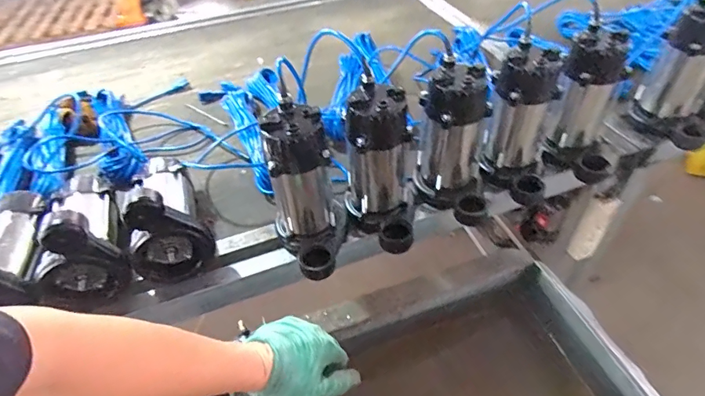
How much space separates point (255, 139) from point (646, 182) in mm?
1915

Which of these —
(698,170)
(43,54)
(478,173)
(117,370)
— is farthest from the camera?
(698,170)

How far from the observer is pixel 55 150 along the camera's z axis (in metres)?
0.890

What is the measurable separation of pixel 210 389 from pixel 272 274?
11.24 inches

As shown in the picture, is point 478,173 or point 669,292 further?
point 669,292

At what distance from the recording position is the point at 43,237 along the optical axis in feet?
1.894

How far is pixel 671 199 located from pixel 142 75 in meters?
2.141

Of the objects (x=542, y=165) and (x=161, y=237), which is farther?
(x=542, y=165)

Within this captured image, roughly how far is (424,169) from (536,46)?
277mm

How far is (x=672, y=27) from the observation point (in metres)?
0.794

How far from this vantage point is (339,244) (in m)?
0.715

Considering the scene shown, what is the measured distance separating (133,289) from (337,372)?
39.2cm

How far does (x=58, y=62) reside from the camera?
138.4 cm

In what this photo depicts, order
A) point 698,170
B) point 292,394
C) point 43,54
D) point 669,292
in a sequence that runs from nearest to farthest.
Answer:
point 292,394, point 43,54, point 669,292, point 698,170

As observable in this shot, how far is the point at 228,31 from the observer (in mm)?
1497

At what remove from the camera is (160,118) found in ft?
3.428

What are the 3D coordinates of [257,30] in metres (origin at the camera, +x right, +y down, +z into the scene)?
(-0.321, -0.568, 1.446)

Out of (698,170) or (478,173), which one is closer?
(478,173)

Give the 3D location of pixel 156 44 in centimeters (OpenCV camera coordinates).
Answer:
(-65.4, -51.3, 142.6)

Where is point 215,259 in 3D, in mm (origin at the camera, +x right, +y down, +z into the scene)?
(-228, 103, 715)

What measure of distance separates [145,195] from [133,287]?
0.615 feet

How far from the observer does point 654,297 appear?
1636mm

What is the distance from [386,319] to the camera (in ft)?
2.144
